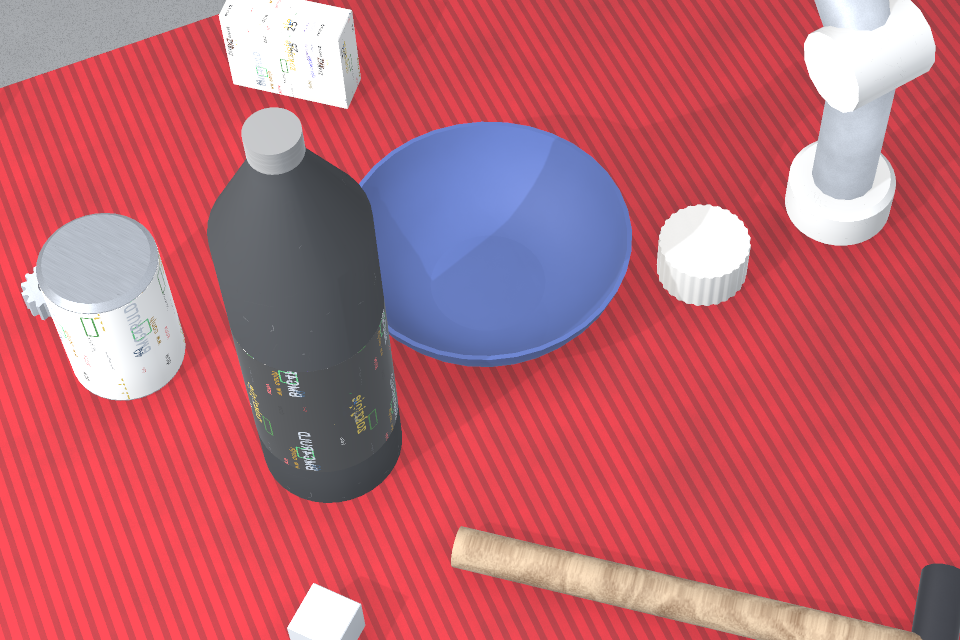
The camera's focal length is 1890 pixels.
Distance (the surface at 667,495, the cap at 703,255): 0.163 m
straight-line distance the bottle at 307,314 to the can at 112,305: 0.184 m
range delta the cap at 703,255 minus the bottle at 307,314: 0.230 m
the surface at 338,604 camera range: 1.098 m
